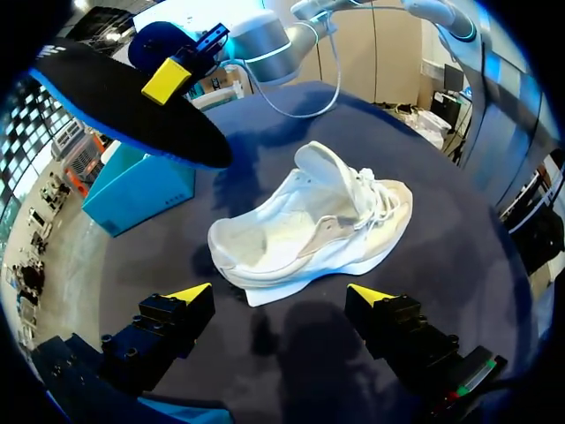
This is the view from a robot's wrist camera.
The spot at [281, 317] lies at roughly 21.6 cm from the camera.
The spot at [175, 235] sits 33.0 cm from the camera.
Looking at the spot at [425, 124] and the spot at [219, 352], the camera sits closer to the spot at [219, 352].
The spot at [290, 346] appears at a camera distance of 19.1 cm.
The direct distance between the spot at [175, 235] and the spot at [290, 346] works out to 29.1 cm.
In this image, the depth of the spot at [389, 134] is roughly 41.3 cm.
The estimated distance from the spot at [281, 317] to the spot at [174, 311] is 18.6 cm.
The spot at [174, 311] has a depth from the camera of 6.0 cm.
